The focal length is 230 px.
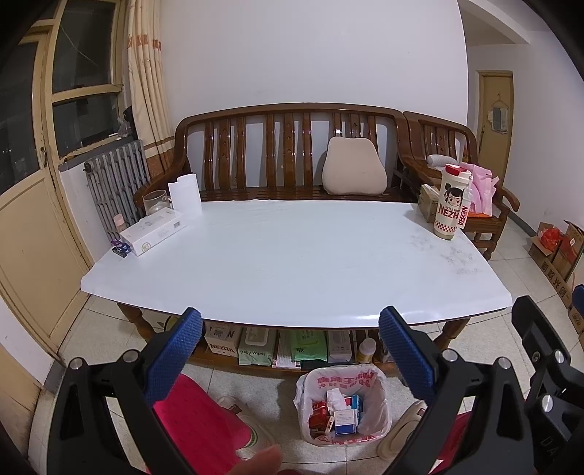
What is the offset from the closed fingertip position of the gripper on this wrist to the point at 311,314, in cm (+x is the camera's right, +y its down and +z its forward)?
(3.5, 7.6, 22.1)

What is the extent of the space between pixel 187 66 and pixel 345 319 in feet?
6.100

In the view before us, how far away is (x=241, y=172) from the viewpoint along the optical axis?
150.1 centimetres

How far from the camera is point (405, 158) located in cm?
121.8

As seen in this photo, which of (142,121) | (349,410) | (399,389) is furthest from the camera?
(142,121)

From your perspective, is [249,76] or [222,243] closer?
[222,243]

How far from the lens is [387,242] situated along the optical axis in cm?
50.5

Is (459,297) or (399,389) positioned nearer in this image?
(459,297)

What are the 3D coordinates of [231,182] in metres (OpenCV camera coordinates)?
(-0.425, -0.455, 1.542)

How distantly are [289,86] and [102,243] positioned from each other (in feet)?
5.234

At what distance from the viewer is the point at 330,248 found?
49.6 cm

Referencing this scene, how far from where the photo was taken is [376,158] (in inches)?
50.45

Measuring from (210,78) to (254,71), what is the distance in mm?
330

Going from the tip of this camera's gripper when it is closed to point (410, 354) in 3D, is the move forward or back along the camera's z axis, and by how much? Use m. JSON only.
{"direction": "back", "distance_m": 0.053}

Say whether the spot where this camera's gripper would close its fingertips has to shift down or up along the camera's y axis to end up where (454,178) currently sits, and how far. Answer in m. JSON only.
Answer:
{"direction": "up", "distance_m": 0.192}

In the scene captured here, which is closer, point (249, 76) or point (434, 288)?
point (434, 288)

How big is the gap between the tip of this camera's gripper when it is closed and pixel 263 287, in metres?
0.284

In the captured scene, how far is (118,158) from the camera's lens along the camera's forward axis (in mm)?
934

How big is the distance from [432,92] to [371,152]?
2.606 ft

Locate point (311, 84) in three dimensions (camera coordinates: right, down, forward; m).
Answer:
(0.148, -1.099, 1.243)

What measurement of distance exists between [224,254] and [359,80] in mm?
1492

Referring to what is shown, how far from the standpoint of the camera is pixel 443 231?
0.492 meters

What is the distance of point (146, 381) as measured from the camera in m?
0.058

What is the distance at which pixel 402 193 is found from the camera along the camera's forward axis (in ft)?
4.445

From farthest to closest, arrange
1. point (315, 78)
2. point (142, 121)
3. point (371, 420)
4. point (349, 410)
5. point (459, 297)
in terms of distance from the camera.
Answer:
point (315, 78)
point (142, 121)
point (349, 410)
point (371, 420)
point (459, 297)

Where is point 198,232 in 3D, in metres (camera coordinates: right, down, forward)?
(-0.254, -0.037, 0.585)

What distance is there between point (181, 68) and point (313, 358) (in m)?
1.950
